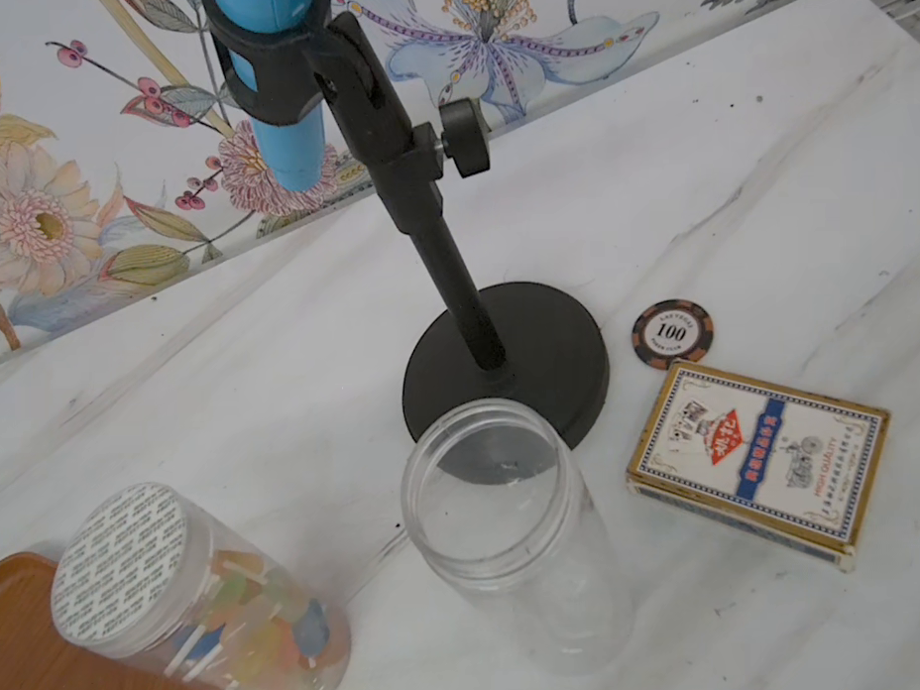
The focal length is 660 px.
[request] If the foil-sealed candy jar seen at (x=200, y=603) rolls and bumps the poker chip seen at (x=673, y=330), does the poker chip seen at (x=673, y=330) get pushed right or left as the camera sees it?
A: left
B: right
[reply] B
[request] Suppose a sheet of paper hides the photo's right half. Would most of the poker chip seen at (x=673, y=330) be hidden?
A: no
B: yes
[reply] B
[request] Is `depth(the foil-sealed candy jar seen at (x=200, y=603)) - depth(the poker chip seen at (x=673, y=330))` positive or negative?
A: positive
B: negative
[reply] B
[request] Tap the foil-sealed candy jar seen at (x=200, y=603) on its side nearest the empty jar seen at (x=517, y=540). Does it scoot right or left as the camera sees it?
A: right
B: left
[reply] B
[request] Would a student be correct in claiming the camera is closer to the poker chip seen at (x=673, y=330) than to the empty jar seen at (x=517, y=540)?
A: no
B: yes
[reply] A
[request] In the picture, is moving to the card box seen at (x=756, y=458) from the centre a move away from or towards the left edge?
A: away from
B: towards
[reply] A
